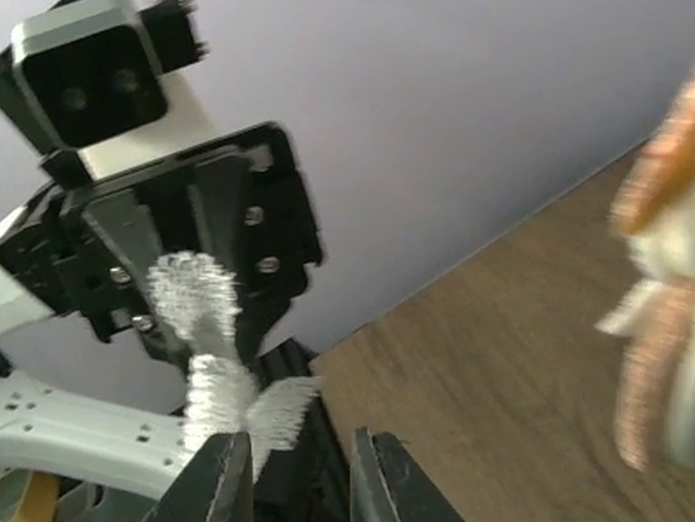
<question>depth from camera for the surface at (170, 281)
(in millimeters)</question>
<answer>Around 185 mm.</answer>
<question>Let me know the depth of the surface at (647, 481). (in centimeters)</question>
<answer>Around 51.4 cm.</answer>
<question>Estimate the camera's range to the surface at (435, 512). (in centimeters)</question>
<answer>Around 7.0 cm.</answer>
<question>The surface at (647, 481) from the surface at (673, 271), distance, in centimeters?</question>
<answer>Around 42.7 cm.</answer>
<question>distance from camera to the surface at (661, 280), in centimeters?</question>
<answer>Around 15.0 cm.</answer>
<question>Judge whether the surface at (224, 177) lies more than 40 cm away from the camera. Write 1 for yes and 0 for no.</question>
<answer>0</answer>
